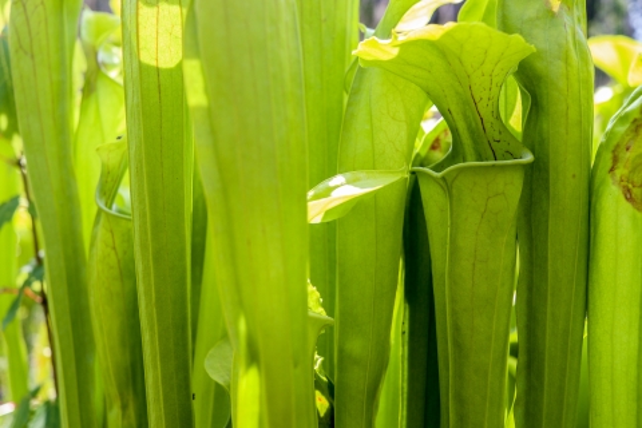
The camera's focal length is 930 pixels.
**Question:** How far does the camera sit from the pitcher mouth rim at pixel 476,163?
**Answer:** Approx. 14.1 inches.

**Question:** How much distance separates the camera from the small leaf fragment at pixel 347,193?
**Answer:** Approx. 13.4 inches.

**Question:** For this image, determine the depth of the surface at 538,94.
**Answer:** Approx. 14.7 inches.

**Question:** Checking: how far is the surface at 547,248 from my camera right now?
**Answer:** Approx. 15.0 inches.

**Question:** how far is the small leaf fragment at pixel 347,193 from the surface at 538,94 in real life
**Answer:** Approx. 3.7 inches.

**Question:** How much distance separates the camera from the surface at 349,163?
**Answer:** Approx. 15.5 inches.

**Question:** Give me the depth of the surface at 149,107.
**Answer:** Approx. 14.5 inches.

